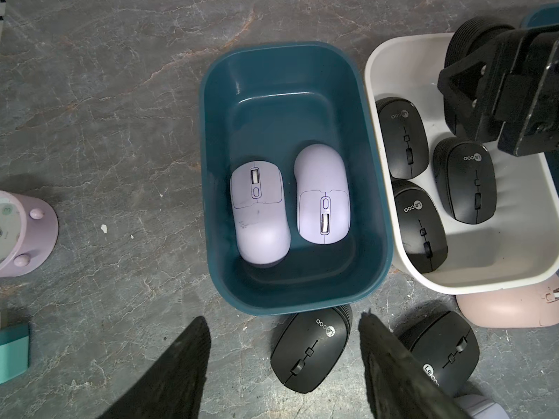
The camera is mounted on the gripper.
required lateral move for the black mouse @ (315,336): right
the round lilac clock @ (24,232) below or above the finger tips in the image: above
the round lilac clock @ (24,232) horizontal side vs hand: left
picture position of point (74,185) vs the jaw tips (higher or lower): higher
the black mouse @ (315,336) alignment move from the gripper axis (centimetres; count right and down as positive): (2.9, 12.4)
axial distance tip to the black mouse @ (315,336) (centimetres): 8.4
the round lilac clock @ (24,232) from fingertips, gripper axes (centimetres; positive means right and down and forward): (-26.1, 4.4, 13.3)
